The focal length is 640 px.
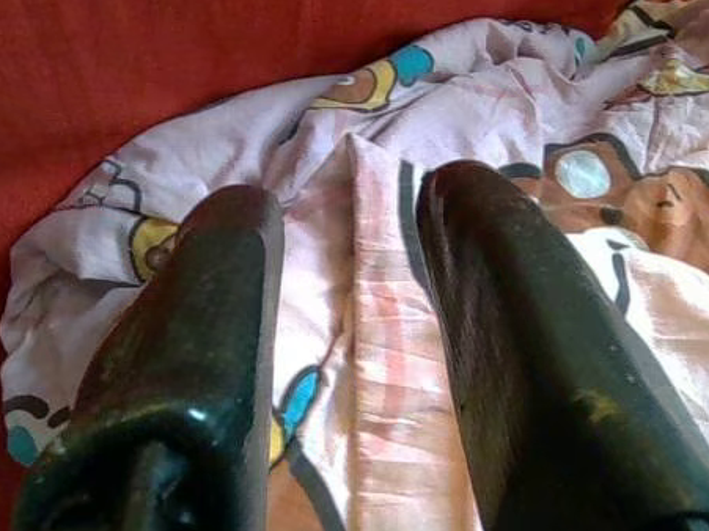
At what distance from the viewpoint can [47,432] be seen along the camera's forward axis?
380 mm

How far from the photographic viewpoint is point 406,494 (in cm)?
29.3

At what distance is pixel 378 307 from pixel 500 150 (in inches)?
7.18

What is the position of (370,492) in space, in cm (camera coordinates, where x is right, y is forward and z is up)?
(0.6, 29.5, -10.5)

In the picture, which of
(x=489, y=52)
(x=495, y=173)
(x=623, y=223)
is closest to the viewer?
(x=495, y=173)

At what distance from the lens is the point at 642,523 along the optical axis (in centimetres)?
6.5

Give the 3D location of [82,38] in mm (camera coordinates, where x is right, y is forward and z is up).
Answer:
(-133, 303, 111)

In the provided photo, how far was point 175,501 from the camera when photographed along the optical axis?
0.069m

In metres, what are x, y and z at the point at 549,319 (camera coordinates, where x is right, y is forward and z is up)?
(0.020, 0.065, -0.006)

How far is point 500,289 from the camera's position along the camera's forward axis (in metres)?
0.069

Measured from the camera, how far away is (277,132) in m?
0.423

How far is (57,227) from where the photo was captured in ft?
1.272

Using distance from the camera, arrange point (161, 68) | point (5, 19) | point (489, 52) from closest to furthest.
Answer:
point (5, 19), point (161, 68), point (489, 52)

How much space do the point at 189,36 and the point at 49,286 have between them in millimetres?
186

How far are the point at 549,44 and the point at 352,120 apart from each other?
10.09 inches

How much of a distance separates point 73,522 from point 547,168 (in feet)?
1.442

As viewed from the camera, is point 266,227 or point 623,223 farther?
point 623,223

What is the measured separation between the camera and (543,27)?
0.576 metres

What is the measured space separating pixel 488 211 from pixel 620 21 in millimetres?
717

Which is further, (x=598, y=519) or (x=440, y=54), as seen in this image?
(x=440, y=54)

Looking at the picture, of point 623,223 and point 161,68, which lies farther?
point 623,223

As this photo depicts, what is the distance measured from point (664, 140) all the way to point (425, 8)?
0.205 metres

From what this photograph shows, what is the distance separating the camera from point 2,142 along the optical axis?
12.93 inches
